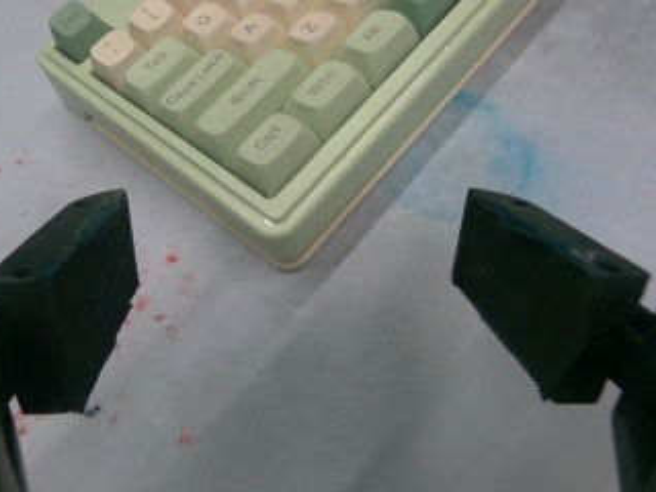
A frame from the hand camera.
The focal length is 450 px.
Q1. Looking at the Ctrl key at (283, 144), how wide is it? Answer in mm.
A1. 22 mm

